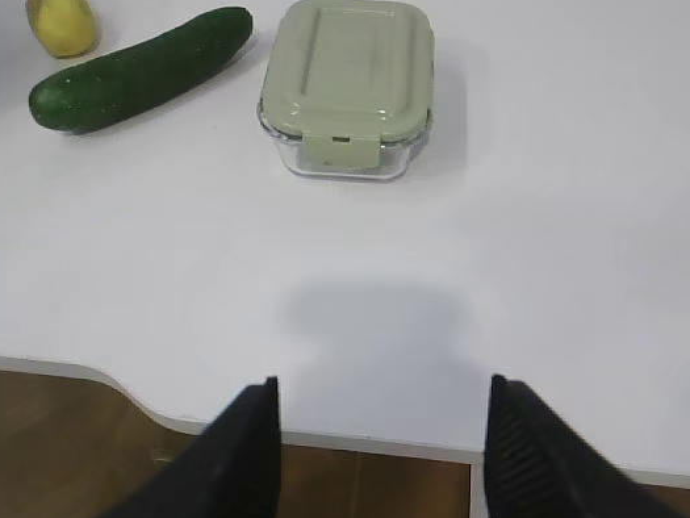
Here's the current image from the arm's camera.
In this picture, how far from the camera is the lunch box seen at 347,83?
Answer:
From the look of it, the lunch box seen at 347,83 is 0.395 m from the camera.
I need the length of the cucumber seen at 139,69.
Answer:
End to end, the cucumber seen at 139,69 spans about 0.167 m.
What's the camera depth reading for the lemon seen at 62,24?
Answer:
Relative to the camera, the lemon seen at 62,24 sits at a depth of 0.467 m.
